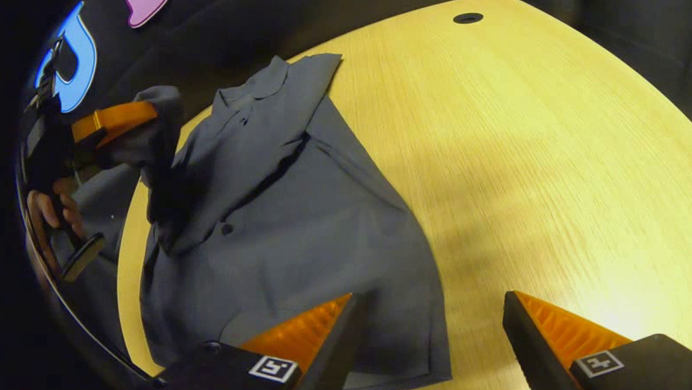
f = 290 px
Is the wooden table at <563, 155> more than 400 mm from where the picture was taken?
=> no
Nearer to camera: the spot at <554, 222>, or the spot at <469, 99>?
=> the spot at <554, 222>
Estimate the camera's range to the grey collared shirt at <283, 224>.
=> around 291 mm
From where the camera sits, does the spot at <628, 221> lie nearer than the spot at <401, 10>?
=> yes
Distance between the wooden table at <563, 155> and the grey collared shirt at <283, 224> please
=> around 281 mm
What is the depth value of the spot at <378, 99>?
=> around 339 mm
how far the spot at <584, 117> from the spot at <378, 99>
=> around 246 mm
